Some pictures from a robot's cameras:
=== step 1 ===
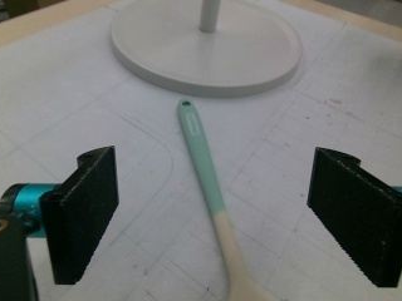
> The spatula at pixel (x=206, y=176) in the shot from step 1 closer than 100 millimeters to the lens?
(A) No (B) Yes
(A) No
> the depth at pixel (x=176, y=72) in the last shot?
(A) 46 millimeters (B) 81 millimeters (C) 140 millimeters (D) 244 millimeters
(D) 244 millimeters
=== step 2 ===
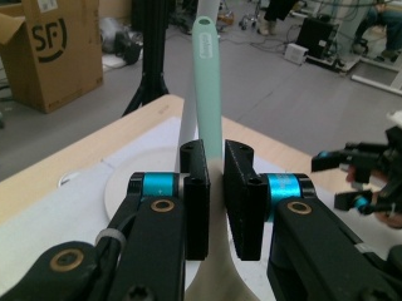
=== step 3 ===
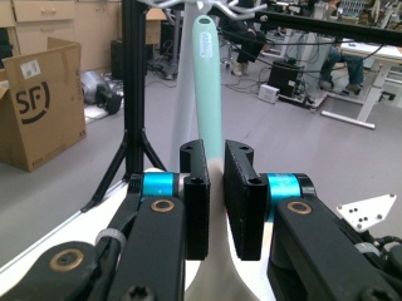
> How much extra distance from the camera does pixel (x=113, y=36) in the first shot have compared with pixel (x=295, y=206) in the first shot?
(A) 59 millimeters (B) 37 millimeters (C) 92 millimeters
(C) 92 millimeters
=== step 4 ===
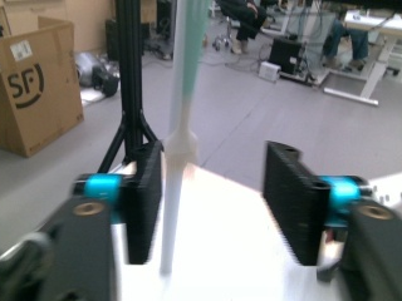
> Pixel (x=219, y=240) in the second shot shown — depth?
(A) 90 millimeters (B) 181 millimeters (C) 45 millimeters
(A) 90 millimeters
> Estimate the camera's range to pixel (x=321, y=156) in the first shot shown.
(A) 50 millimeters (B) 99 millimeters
(B) 99 millimeters
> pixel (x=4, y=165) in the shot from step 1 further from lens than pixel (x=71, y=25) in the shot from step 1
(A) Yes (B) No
(B) No
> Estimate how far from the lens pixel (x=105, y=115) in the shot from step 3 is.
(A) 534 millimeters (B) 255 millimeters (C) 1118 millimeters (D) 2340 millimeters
(D) 2340 millimeters
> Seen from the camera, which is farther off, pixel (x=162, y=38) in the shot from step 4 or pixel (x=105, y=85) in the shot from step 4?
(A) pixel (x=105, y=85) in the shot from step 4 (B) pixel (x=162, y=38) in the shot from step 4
(B) pixel (x=162, y=38) in the shot from step 4
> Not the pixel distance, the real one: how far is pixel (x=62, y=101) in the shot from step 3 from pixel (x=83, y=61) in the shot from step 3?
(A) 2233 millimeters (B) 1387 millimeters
(B) 1387 millimeters
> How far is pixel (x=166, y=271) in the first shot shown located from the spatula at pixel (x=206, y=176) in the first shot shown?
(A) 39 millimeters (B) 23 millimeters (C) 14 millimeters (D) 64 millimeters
(D) 64 millimeters
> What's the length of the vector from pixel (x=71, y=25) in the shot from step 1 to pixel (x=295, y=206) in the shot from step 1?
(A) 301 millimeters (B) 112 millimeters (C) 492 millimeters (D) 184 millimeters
(A) 301 millimeters
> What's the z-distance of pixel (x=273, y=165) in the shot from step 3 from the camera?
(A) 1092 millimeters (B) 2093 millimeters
(B) 2093 millimeters
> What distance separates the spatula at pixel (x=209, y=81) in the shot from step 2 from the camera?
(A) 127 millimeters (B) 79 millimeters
(A) 127 millimeters
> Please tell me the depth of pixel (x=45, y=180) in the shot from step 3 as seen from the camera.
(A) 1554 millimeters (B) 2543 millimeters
(A) 1554 millimeters
